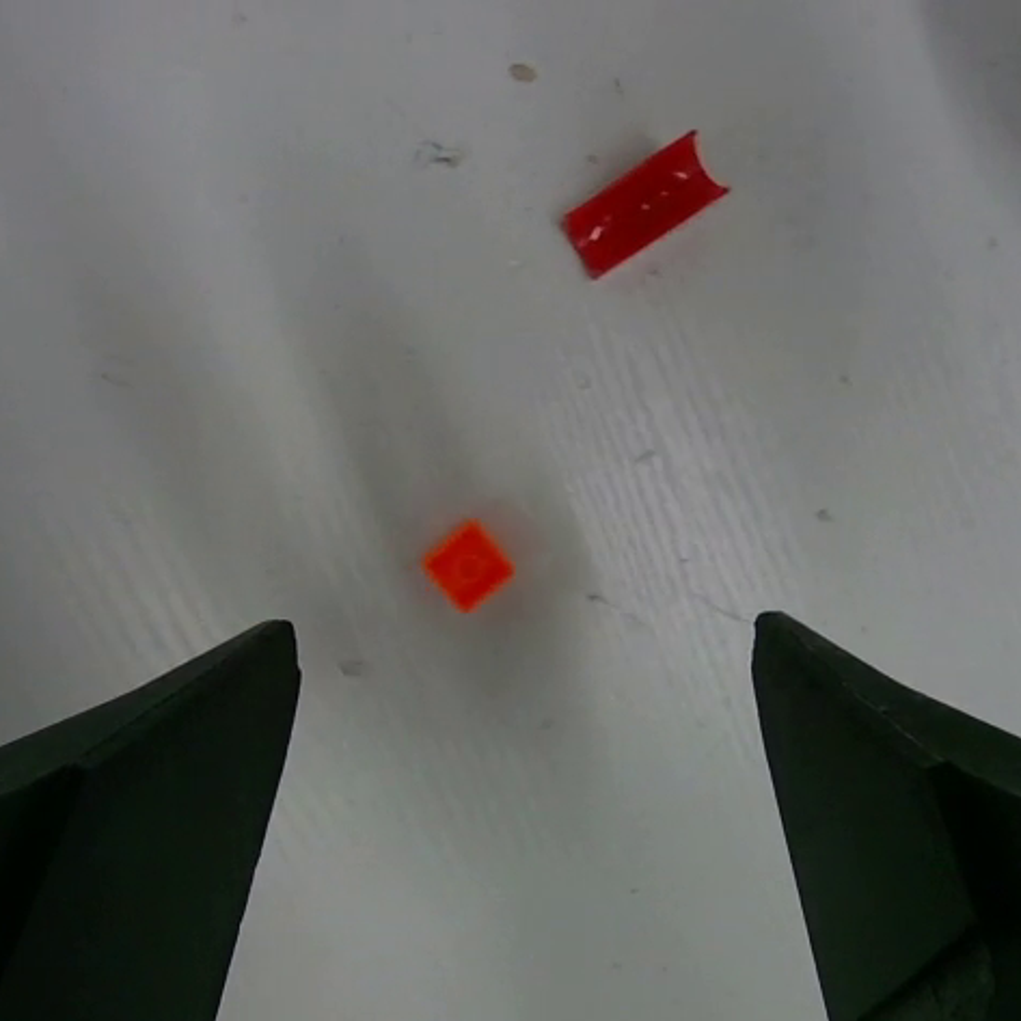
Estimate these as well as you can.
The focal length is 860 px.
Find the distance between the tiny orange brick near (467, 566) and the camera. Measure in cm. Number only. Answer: 20.0
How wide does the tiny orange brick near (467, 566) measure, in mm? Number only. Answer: 16
